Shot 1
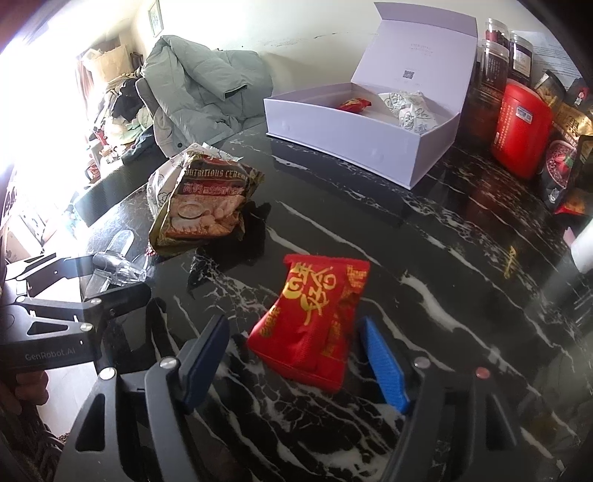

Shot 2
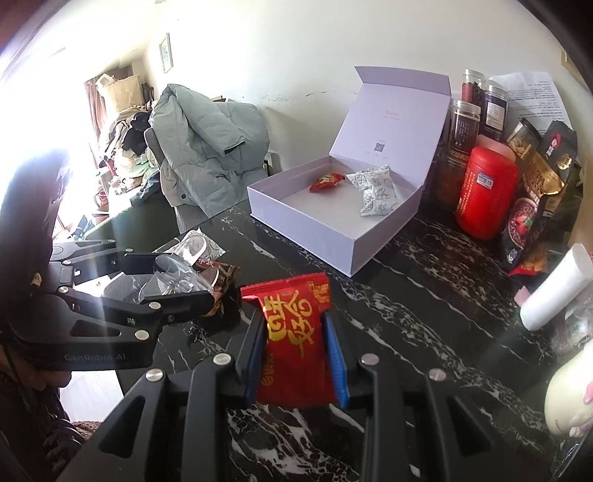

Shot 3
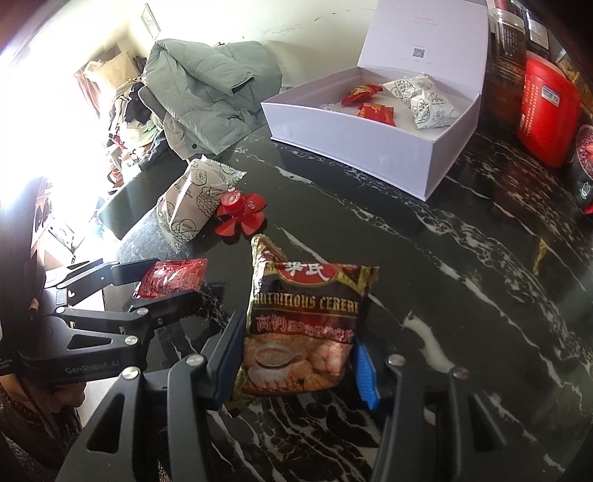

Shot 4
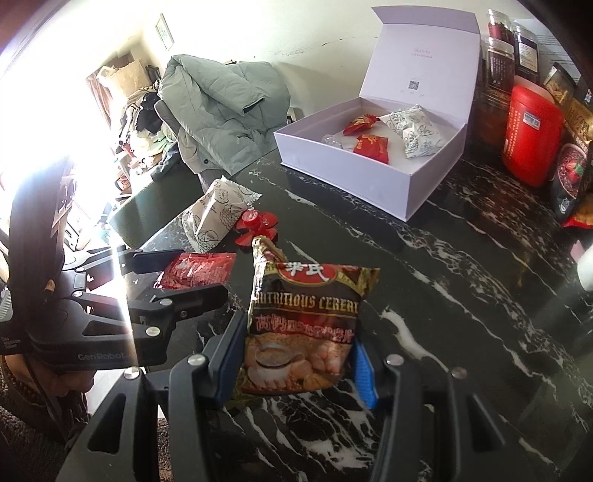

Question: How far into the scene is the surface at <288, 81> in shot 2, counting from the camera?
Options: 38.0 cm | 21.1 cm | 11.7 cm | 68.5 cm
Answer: 68.5 cm

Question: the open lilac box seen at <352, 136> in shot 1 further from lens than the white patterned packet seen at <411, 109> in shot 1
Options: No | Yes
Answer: No

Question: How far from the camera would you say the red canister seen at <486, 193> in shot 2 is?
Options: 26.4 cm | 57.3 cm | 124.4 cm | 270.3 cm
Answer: 26.4 cm

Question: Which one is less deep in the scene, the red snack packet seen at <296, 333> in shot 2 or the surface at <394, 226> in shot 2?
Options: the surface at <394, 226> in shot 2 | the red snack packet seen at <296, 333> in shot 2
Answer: the red snack packet seen at <296, 333> in shot 2

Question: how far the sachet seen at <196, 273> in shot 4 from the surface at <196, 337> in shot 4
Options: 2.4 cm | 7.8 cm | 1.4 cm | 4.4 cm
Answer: 7.8 cm

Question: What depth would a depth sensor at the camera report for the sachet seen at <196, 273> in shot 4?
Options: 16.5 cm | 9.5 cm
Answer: 16.5 cm

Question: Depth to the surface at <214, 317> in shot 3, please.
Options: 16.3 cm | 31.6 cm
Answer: 16.3 cm

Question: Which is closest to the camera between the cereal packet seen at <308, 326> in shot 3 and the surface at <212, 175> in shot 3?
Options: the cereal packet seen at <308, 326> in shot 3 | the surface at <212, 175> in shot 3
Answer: the cereal packet seen at <308, 326> in shot 3

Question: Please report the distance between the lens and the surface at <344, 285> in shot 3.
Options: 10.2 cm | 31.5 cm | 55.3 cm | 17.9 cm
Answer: 10.2 cm

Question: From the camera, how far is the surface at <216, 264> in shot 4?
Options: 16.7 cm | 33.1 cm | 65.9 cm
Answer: 16.7 cm

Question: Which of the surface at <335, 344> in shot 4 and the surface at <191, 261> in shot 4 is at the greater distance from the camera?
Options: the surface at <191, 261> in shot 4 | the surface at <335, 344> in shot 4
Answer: the surface at <191, 261> in shot 4

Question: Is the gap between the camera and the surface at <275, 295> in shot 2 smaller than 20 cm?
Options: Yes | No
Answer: Yes

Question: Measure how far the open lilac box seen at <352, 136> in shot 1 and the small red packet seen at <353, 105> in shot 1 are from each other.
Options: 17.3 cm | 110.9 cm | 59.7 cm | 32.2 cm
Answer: 17.3 cm

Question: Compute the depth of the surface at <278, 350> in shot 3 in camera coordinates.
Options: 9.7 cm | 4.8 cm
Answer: 9.7 cm

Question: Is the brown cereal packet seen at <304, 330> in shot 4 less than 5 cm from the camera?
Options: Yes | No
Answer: No

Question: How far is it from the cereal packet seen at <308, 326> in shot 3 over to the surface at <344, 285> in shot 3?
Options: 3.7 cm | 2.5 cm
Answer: 2.5 cm

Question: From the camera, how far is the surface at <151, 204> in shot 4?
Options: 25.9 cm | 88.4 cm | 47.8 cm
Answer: 88.4 cm

